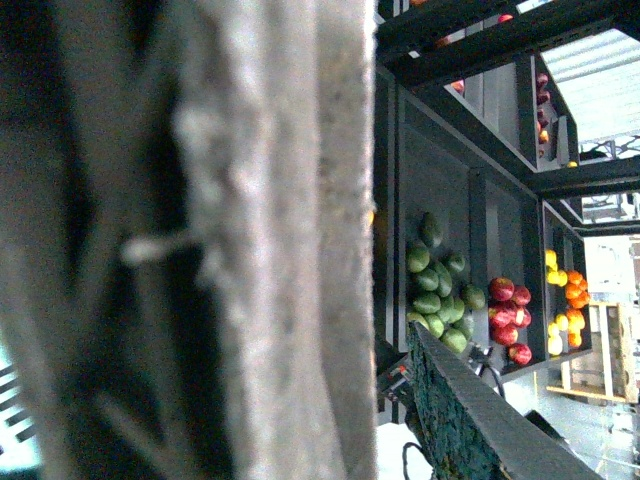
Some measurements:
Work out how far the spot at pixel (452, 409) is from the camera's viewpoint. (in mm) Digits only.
74

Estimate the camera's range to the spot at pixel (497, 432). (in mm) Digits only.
63

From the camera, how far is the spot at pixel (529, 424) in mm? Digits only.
64

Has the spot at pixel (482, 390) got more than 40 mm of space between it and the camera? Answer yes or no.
yes

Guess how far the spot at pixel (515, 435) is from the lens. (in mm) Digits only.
62

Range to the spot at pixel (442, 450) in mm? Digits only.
77

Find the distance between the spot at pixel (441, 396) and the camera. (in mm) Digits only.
78

